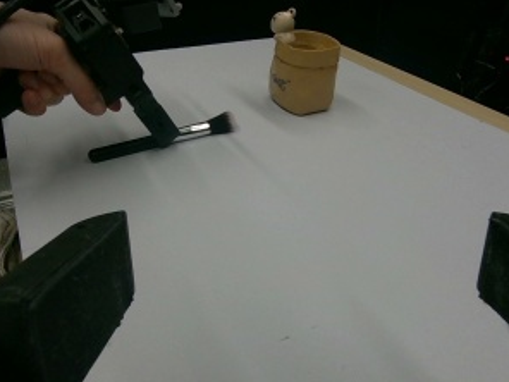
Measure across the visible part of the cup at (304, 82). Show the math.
True span ≈ 10.1 cm
Opposite edges: (303, 114), (306, 30)
Span in pixels = √((306 - 303)² + (114 - 30)²) = 84 px
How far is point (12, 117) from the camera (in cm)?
40.7
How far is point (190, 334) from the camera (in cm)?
21.0
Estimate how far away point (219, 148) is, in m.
0.374
